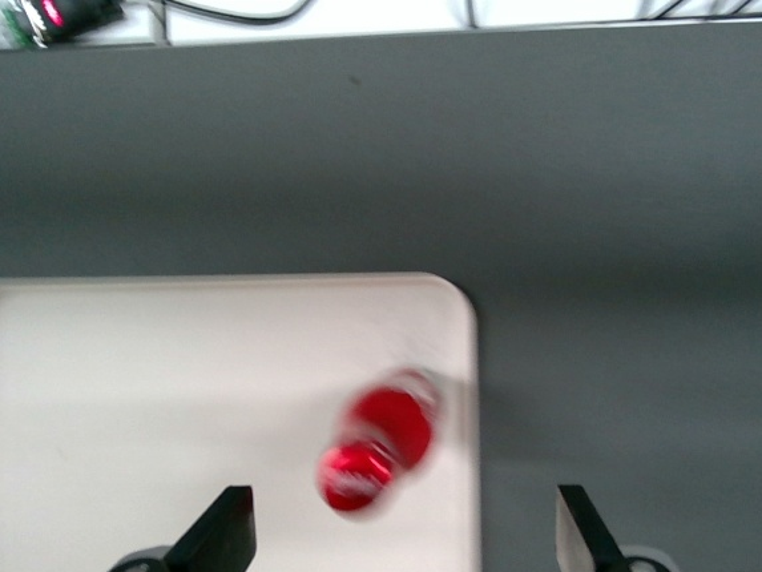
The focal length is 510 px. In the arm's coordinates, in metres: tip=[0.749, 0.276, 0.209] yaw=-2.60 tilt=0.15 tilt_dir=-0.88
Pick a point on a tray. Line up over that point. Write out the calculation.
Tray: at (161, 399)
Where the gripper would land: (424, 409)
Offset right in the picture: about -0.195 m
Offset up in the picture: about 0.003 m
Picture right, in the arm's axes = (cos(yaw), sin(yaw)) = (cos(-2.60), sin(-2.60)) = (-0.857, -0.516)
Picture up, in the arm's axes = (-sin(yaw), cos(yaw)) = (0.516, -0.857)
Move = offset right * picture right + offset up * picture up = -0.195 * (-0.857, -0.516) + 0.003 * (0.516, -0.857) = (0.169, 0.098) m
New position = tip + move = (0.749, 0.276) + (0.169, 0.098) = (0.918, 0.374) m
Distance to move = sqrt(0.169^2 + 0.098^2) = 0.195 m
Lined up already (within 0.02 m)? 0.195 >= 0.02, so no
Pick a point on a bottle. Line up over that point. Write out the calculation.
Bottle: at (377, 447)
Where the gripper would land: (424, 409)
Offset right in the picture: about -0.023 m
Offset up in the picture: about -0.012 m
Picture right, in the arm's axes = (cos(yaw), sin(yaw)) = (cos(-2.60), sin(-2.60)) = (-0.857, -0.516)
Picture up, in the arm's axes = (-sin(yaw), cos(yaw)) = (0.516, -0.857)
Move = offset right * picture right + offset up * picture up = -0.023 * (-0.857, -0.516) + (-0.012) * (0.516, -0.857) = (0.014, 0.022) m
New position = tip + move = (0.749, 0.276) + (0.014, 0.022) = (0.763, 0.298) m
Distance to move = sqrt(0.014^2 + 0.022^2) = 0.026 m
Lined up already (within 0.02 m)? 0.026 >= 0.02, so no
